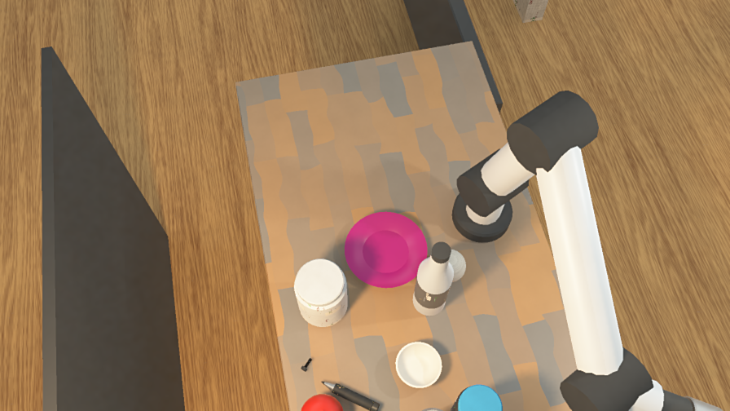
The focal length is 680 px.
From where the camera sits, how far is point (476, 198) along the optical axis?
119.6 cm

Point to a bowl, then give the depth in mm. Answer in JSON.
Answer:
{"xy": [419, 364], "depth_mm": 1203}

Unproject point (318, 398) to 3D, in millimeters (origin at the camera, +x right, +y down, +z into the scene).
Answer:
(-76, 317, 1121)

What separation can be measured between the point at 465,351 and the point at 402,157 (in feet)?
1.369

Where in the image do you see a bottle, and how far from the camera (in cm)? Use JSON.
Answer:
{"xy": [433, 280], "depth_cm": 111.2}

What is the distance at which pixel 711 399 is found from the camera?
185.1cm

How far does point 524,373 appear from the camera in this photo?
1.201m

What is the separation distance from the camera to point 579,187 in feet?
3.106

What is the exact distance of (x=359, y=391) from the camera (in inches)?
46.70

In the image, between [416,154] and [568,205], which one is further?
[416,154]

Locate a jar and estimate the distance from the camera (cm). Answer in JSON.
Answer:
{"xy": [321, 292], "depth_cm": 114.2}

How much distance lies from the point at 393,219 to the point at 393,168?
12.4cm

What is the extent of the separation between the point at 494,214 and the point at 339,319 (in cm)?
34.4

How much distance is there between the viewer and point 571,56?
7.844ft

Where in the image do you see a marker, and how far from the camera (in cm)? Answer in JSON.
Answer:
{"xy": [352, 396], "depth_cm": 116.4}

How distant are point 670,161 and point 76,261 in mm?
1814

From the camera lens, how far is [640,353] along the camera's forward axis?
6.263 feet

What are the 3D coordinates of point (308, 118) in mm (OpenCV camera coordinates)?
(-120, -184, 1447)

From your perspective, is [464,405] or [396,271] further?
[396,271]

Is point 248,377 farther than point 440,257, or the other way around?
point 248,377

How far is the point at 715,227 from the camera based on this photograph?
208.7 centimetres
